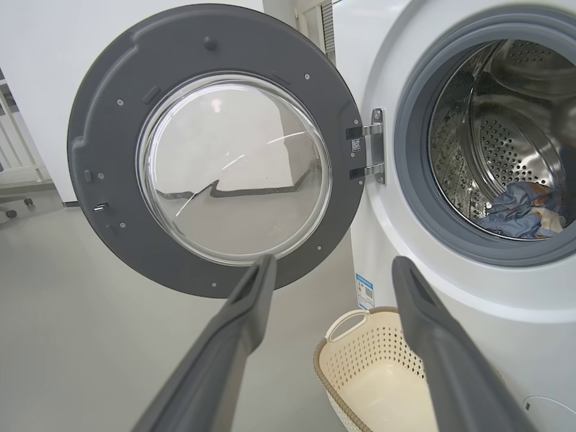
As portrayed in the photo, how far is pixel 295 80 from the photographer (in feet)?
1.404

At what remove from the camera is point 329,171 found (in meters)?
0.434

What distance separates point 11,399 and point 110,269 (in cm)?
55.8

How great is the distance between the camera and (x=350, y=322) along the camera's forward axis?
0.709 meters

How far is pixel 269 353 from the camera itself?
2.261ft

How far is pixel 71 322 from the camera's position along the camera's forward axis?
92.9cm

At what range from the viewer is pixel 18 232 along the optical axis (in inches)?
72.09

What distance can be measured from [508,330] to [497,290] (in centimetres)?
5.7

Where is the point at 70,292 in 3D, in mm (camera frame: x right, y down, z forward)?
(-755, 267, 1096)

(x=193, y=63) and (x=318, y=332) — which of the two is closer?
(x=193, y=63)

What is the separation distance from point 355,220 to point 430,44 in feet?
1.171

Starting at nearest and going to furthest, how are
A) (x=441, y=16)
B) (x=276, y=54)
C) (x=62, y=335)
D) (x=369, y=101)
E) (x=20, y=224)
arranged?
(x=441, y=16)
(x=276, y=54)
(x=369, y=101)
(x=62, y=335)
(x=20, y=224)

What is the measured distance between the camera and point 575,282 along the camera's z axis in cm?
30.0

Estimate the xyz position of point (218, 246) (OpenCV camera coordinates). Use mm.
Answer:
(-104, 46, 458)

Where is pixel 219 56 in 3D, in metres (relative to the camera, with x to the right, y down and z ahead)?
(-0.089, -0.209, 0.394)

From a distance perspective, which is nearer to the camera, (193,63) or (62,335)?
(193,63)

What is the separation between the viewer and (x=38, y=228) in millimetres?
1853

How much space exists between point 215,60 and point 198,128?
91mm

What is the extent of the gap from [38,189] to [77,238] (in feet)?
3.610

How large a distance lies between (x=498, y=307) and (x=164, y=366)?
70.2 centimetres

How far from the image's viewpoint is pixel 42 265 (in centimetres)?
134.8

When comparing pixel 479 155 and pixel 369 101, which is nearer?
pixel 369 101

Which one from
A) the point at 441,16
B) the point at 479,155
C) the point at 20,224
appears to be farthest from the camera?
the point at 20,224
